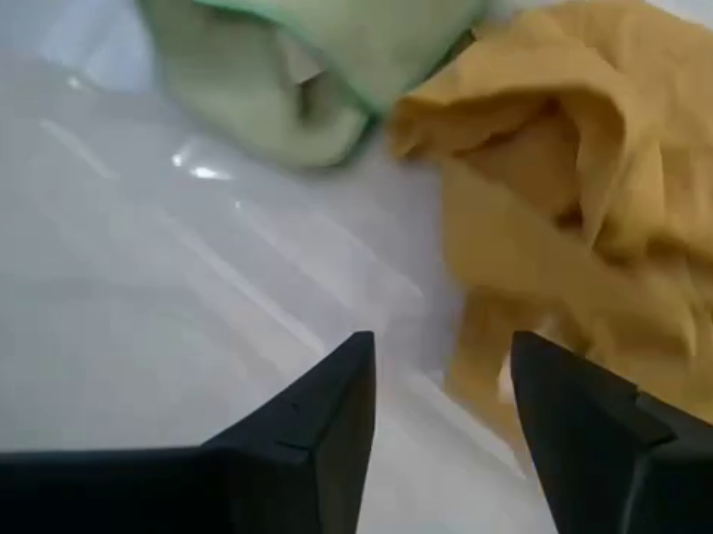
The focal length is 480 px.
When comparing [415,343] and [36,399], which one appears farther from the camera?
[36,399]

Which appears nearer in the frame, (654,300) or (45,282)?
(654,300)

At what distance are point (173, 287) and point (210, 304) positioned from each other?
2.6 centimetres

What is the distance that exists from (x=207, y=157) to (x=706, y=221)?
26.2 centimetres

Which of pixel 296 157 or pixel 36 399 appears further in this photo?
pixel 36 399

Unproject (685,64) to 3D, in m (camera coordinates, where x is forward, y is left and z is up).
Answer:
(0.185, -0.136, 0.084)

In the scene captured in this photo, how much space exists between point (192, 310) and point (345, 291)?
94 mm

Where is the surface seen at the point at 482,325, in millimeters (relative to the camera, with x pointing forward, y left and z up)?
(230, -61, -28)

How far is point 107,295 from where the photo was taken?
309 millimetres

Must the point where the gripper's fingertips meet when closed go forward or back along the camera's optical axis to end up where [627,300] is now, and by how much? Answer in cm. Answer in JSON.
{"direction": "forward", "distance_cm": 5.6}

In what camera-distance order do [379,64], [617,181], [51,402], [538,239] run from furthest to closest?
[51,402] → [379,64] → [538,239] → [617,181]

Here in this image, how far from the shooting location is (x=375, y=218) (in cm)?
27.6

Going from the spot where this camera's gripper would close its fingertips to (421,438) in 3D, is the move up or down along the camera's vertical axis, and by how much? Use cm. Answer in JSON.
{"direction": "down", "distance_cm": 7.5}

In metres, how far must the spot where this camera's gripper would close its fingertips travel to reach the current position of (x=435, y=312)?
0.158

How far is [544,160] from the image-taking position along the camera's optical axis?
0.643 ft

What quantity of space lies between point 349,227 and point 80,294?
17.4 centimetres

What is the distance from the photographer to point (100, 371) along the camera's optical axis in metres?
0.306

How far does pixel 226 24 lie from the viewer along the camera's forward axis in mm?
252

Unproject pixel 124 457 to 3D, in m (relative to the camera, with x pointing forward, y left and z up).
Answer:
(0.037, 0.017, -0.014)

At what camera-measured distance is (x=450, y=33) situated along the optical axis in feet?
0.831

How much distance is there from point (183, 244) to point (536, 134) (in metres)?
0.211

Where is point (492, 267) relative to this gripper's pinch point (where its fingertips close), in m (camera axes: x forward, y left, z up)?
(0.099, -0.038, 0.019)

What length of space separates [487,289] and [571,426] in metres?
0.147

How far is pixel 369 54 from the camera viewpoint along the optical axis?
256 millimetres

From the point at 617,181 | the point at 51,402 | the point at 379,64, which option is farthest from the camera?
the point at 51,402

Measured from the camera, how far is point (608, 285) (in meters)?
0.169

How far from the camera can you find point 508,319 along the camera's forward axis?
0.220m
